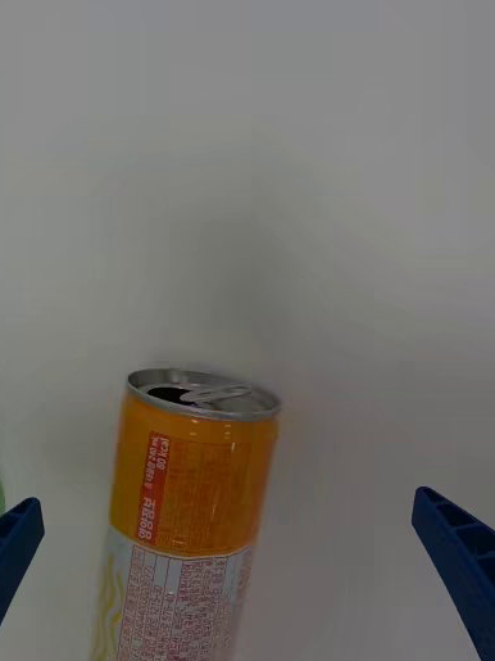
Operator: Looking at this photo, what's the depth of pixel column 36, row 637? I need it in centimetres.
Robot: 22.6 centimetres
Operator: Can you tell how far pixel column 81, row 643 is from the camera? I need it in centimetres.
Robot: 21.9 centimetres
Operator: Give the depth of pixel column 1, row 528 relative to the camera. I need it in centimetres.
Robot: 12.9 centimetres
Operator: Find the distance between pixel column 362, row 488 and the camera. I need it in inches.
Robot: 7.0 inches
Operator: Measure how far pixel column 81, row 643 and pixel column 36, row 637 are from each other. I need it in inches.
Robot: 1.0 inches
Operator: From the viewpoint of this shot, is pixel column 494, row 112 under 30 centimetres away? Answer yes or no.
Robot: yes
